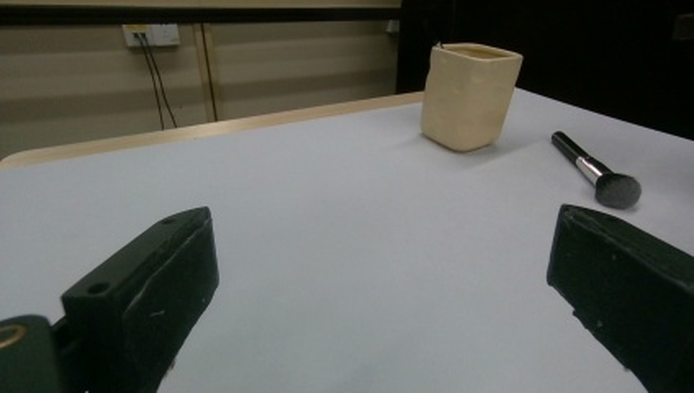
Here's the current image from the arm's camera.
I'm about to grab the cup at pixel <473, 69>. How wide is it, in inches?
~3.8 inches
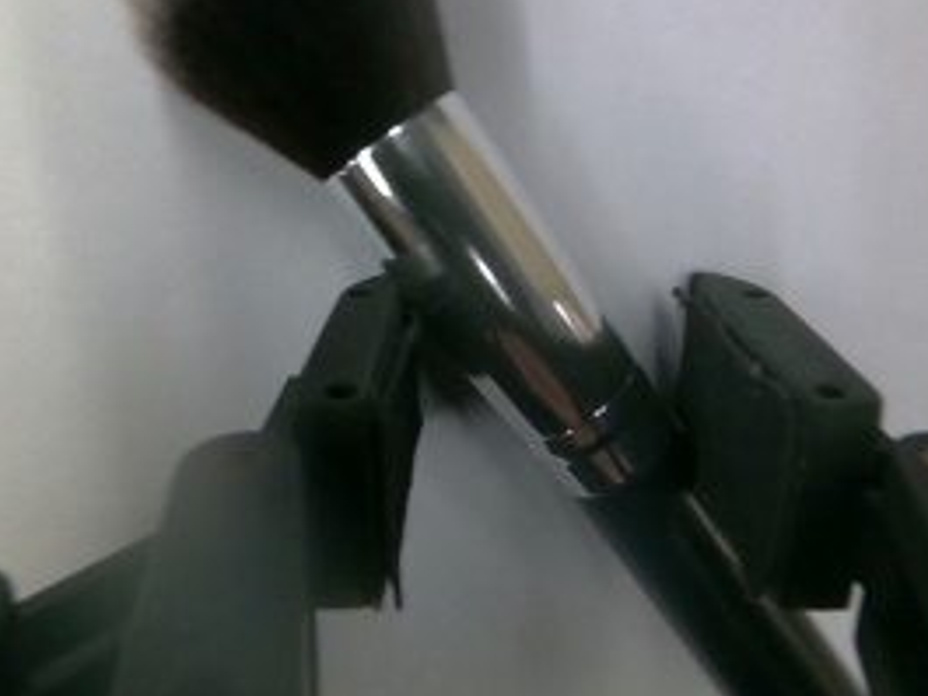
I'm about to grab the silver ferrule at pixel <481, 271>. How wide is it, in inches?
~0.6 inches
